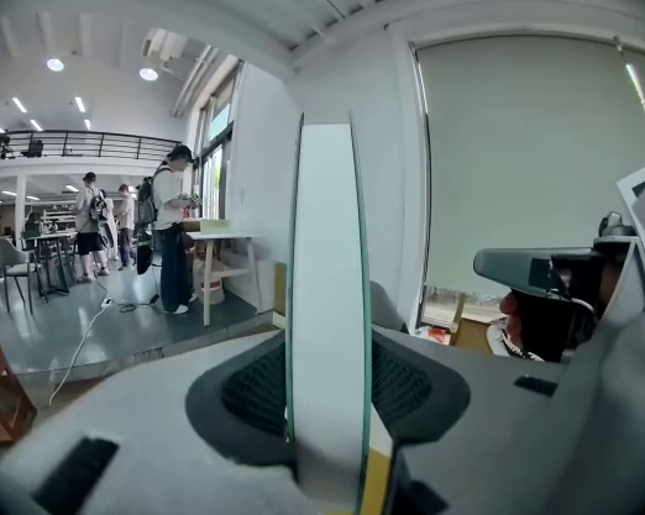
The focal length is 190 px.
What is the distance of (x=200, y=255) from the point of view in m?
2.03

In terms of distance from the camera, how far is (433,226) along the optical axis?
107.9cm

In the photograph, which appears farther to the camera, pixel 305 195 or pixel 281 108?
pixel 281 108

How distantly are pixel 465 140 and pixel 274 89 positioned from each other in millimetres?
1946

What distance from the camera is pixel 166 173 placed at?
112.1 centimetres

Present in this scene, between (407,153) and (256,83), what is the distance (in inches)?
91.86

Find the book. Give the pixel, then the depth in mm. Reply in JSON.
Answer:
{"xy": [328, 297], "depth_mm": 80}

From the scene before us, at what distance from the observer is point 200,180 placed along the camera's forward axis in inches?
155.93

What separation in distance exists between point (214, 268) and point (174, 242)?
0.43 m

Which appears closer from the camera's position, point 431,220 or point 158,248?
point 431,220

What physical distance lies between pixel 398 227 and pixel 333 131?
3.381ft

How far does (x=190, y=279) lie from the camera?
1.85 meters

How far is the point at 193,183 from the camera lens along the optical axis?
4.38m

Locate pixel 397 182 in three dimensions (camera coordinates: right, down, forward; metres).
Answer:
(0.438, -0.436, 0.986)

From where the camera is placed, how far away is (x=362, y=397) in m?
0.07

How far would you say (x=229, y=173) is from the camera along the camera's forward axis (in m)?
2.35

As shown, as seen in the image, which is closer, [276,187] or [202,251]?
[276,187]

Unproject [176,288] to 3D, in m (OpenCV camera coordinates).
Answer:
(-1.349, 0.307, 1.467)
